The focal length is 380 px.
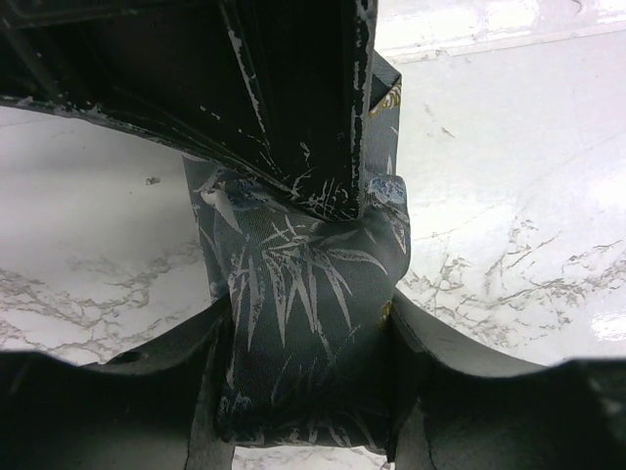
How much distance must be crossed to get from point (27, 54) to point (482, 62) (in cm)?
13.5

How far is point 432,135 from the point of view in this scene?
0.143 m

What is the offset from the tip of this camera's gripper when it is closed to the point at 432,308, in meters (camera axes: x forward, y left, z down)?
(0.011, -0.049, 0.012)

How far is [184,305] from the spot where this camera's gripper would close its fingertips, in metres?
0.054

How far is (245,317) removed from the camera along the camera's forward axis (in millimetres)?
100

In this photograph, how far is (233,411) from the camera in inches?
3.86

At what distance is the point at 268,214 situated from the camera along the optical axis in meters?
0.113

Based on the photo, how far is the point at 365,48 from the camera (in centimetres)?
7.0

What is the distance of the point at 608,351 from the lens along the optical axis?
0.560 feet

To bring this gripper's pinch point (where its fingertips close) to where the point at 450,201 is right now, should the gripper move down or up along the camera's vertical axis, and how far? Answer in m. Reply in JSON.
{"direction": "up", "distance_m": 0.032}

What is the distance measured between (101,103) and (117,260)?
0.085 m

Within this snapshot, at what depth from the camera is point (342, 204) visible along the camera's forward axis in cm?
11.8

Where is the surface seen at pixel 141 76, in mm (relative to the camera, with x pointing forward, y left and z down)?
(82, 38, -34)

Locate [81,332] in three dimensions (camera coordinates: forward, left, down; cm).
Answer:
(15.6, 9.7, 3.9)

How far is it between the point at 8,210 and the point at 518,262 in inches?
7.90

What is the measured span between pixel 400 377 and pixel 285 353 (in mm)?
30

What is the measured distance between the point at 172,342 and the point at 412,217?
0.329 ft

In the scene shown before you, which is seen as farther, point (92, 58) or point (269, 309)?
point (269, 309)

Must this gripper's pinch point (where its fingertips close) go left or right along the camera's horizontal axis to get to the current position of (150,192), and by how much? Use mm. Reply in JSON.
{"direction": "left", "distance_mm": 62}

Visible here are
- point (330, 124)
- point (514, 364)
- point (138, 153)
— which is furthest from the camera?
point (138, 153)

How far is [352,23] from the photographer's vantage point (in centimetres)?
6.6

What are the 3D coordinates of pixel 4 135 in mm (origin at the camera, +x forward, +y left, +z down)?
(136, 113, -36)

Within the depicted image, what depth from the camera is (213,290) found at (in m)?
0.135

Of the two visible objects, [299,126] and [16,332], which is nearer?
[299,126]

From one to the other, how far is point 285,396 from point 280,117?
0.231ft

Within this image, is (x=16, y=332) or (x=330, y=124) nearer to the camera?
(x=330, y=124)

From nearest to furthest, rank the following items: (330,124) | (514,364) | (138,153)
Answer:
1. (514,364)
2. (330,124)
3. (138,153)
